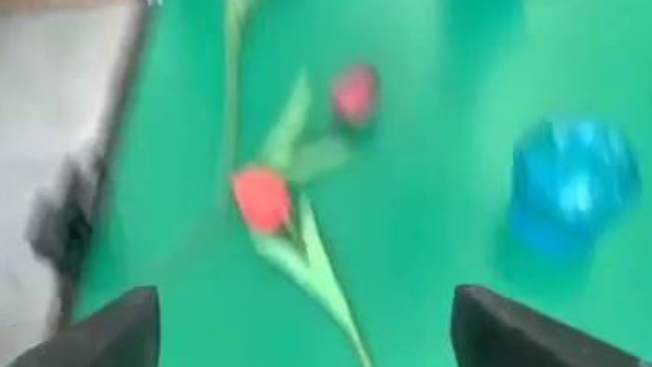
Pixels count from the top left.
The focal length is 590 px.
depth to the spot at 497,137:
50.8 centimetres
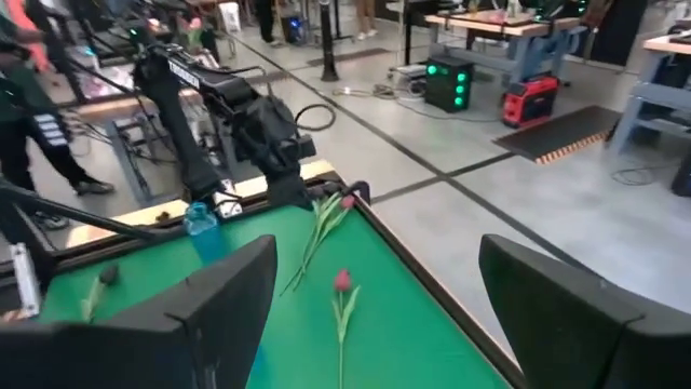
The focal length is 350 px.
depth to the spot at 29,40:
194.5 centimetres
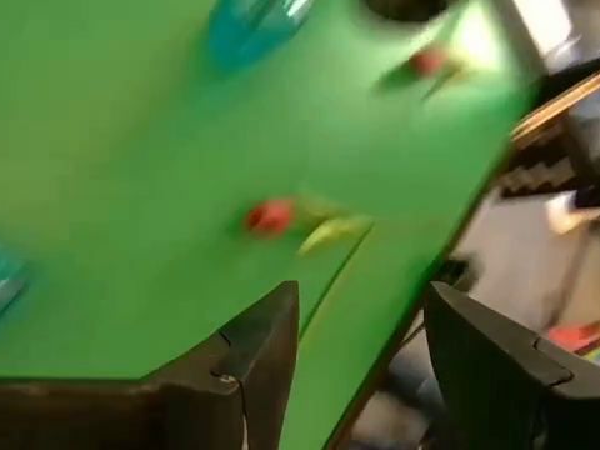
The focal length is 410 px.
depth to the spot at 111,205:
33.5 centimetres
